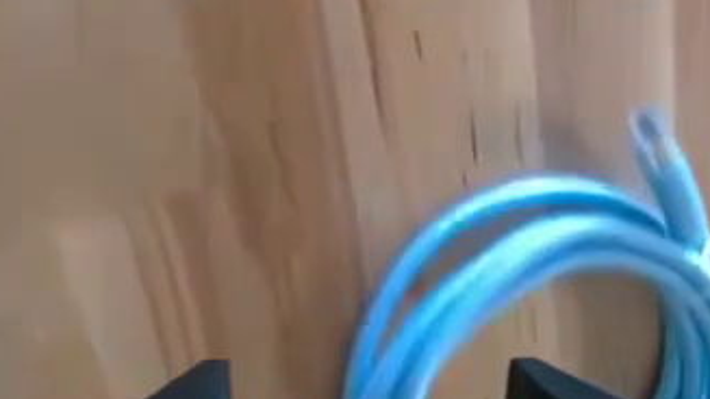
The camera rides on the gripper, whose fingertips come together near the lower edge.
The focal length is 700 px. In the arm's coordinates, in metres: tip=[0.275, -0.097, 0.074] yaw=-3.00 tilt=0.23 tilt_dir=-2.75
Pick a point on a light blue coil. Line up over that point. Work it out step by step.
Light blue coil: pixel (587, 230)
Where the gripper would land: (279, 240)
Error right in the image: about 0.083 m
Error up in the image: about 0.002 m
Image right, in the arm's axes = (cos(yaw), sin(yaw)) = (cos(-3.00), sin(-3.00)) = (-0.990, -0.141)
Image up, in the arm's axes = (-sin(yaw), cos(yaw)) = (0.141, -0.990)
Move = error right * image right + error up * image up = 0.083 * (-0.990, -0.141) + 0.002 * (0.141, -0.990) = (-0.082, -0.014) m
Goal = tip + move = (0.275, -0.097) + (-0.082, -0.014) = (0.193, -0.111) m
Length of the move = sqrt((-0.082)^2 + (-0.014)^2) = 0.083 m
Lined up to begin with (within 0.02 m)? 0.083 >= 0.02, so no
